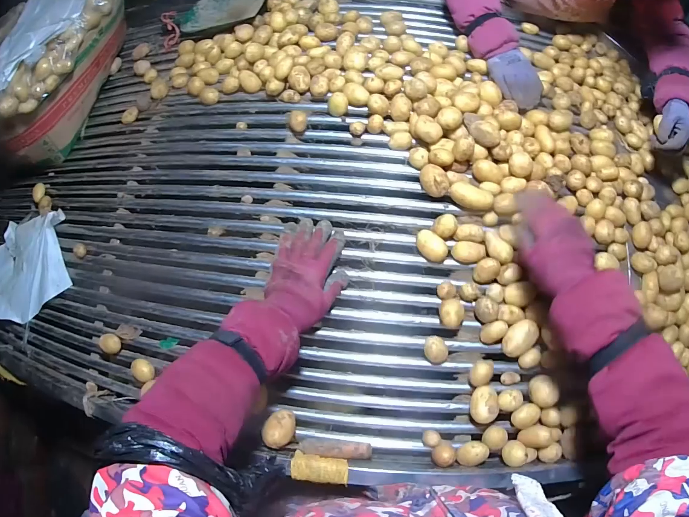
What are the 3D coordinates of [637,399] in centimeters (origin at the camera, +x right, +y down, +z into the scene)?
(26.3, 13.4, 24.6)

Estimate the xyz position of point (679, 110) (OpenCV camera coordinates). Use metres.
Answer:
(0.562, -0.269, 0.409)

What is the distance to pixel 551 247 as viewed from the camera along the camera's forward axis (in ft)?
1.245

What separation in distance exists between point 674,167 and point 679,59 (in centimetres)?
24.3

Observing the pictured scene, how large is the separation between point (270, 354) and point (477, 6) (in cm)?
70.5

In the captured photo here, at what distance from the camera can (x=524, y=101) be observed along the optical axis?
0.581m

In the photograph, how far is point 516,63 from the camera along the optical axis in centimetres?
56.4

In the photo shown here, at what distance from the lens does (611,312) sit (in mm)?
308

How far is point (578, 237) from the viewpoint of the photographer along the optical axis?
0.368 meters

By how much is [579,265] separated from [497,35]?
476 mm

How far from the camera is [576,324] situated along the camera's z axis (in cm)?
32.2

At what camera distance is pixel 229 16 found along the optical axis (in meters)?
0.751

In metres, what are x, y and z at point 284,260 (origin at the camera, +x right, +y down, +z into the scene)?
(-0.087, 0.003, 0.530)

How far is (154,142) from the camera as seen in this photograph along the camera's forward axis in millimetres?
684

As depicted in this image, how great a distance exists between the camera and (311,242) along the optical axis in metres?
0.543
